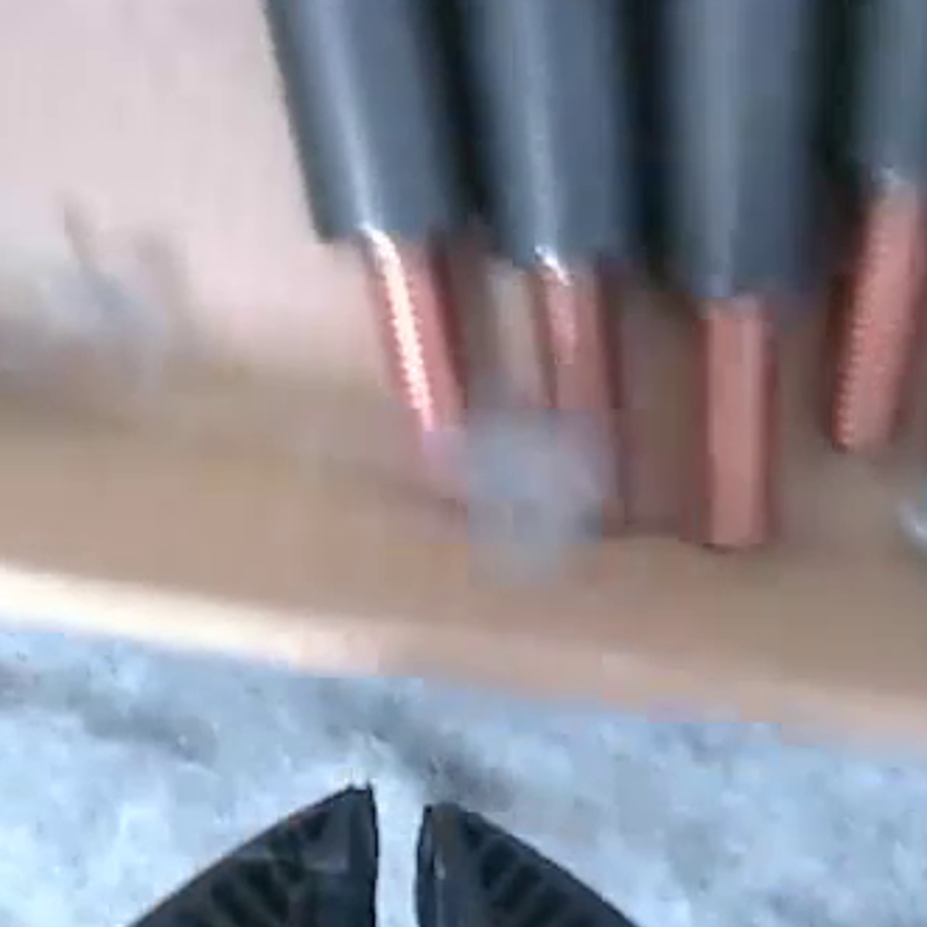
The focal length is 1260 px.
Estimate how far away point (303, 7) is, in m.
0.122
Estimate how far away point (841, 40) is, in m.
0.126
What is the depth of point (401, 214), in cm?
13.1
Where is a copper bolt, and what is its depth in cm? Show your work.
Location: (732, 427)
Endpoints: (737, 301), (743, 547)
Span in the image = sqrt((743 - 737)**2 + (547 - 301)**2) = 246 px
Real span ~ 2.8 cm
Depth = focal length * real span / span in the image = 1260 * 2.8 / 246 = 14.3 cm
